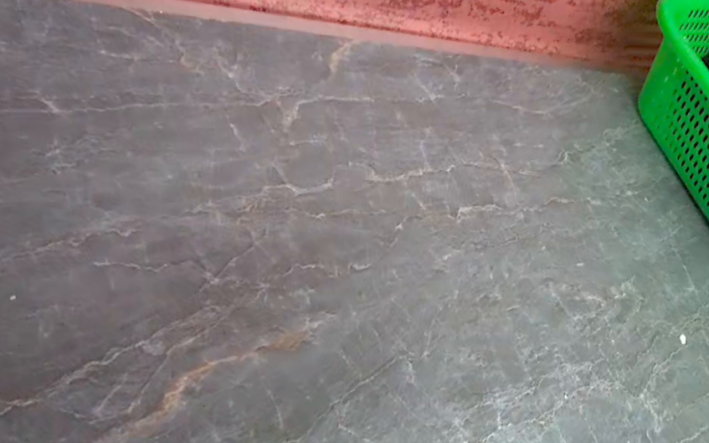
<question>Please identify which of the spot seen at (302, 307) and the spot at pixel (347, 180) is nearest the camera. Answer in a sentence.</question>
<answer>The spot seen at (302, 307) is closest.</answer>
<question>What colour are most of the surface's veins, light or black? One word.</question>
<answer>Light</answer>
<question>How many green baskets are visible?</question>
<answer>Just one</answer>
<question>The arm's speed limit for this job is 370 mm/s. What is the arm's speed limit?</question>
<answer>The arm's speed limit is 370 mm/s.</answer>
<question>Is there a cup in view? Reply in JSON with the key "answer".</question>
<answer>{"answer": "no"}</answer>
